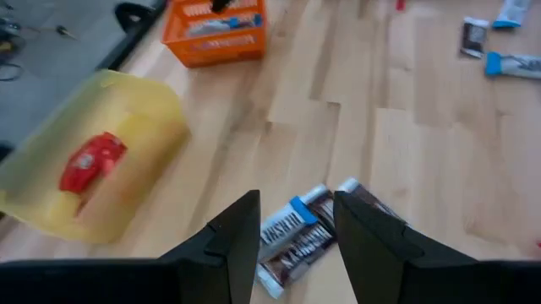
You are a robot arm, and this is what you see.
<question>Horizontal alignment with the orange basket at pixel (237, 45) requires moving which way, left or right?</question>
<answer>left</answer>
<question>can u tell if the yellow bin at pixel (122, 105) is left or right of gripper</question>
<answer>left</answer>
<question>How much more must the gripper move forward for its fingers to be level with the orange basket in inches?</question>
<answer>12.7</answer>
<question>How far is the yellow bin in front of your fingers, counting only the gripper's forward direction in inches?</question>
<answer>10.9</answer>
<question>In the picture from the camera on the wrist, what's the up/down difference between the orange basket and the gripper's direction line in inches? Positive means up.</question>
<answer>+2.7</answer>
